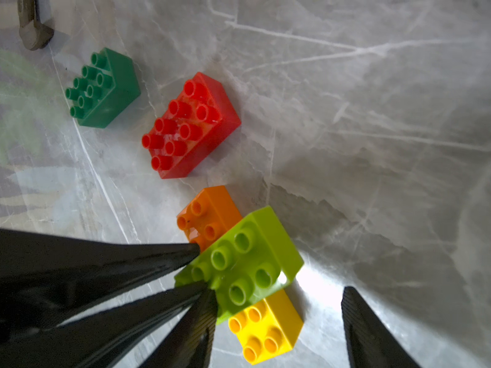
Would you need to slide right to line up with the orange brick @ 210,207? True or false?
False.
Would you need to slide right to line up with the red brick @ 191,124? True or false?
False.
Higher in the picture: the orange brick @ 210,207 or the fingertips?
The orange brick @ 210,207.
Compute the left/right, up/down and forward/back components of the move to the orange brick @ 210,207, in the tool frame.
Left 1.5 inches / up 0.8 inches / forward 1.7 inches.
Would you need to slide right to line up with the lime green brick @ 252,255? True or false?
False.
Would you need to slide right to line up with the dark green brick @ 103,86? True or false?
False.
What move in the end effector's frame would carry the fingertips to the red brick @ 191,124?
Left 2.0 inches / up 2.4 inches / forward 2.5 inches.
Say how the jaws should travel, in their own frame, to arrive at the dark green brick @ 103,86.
Left 5.1 inches / up 3.1 inches / forward 4.2 inches.
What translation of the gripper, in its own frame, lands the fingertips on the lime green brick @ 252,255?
Left 0.4 inches / up 0.8 inches / forward 0.2 inches.
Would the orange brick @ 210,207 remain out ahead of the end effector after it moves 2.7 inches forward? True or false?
False.
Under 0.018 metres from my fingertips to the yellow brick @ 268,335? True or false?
False.
